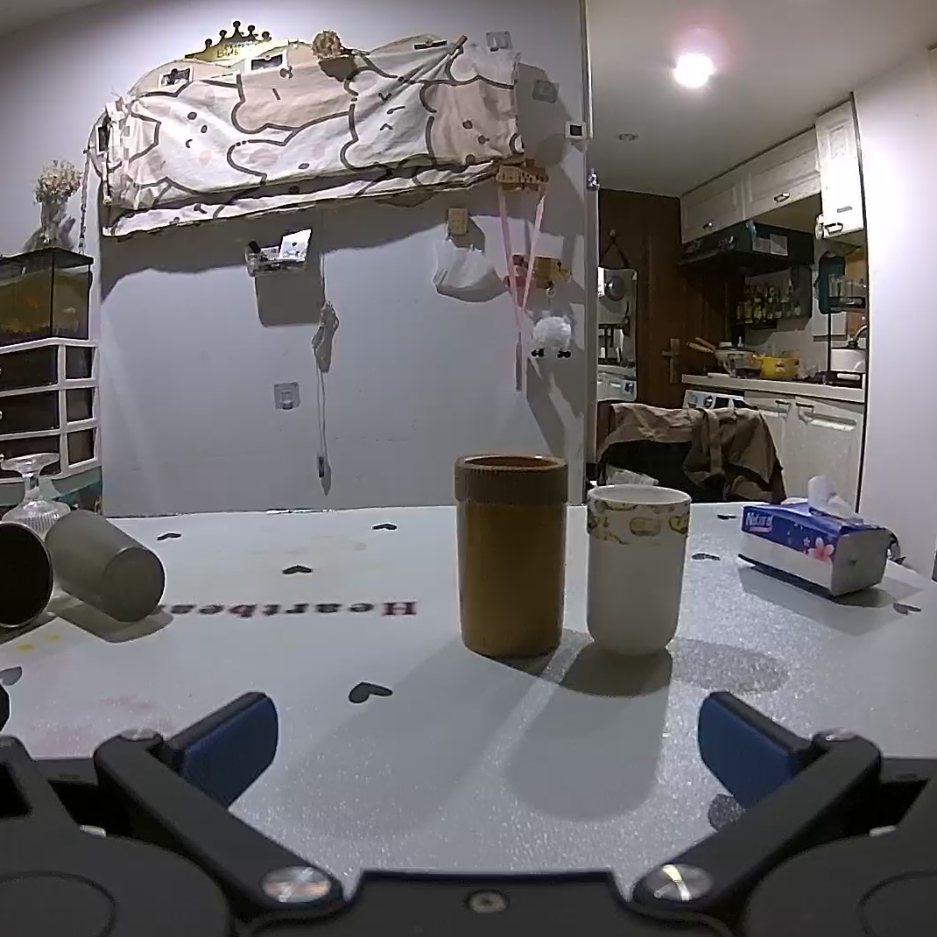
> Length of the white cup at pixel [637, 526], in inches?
Approximately 4.1 inches.
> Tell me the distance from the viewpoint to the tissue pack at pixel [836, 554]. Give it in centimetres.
About 46.7 centimetres.
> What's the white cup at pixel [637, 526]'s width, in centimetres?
Roughly 5.7 centimetres.
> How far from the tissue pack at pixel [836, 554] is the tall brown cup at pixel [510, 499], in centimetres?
It's about 28.1 centimetres.
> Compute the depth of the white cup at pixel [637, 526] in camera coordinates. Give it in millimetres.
Depth: 364 millimetres.
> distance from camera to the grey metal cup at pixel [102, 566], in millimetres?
Estimated at 408 millimetres.
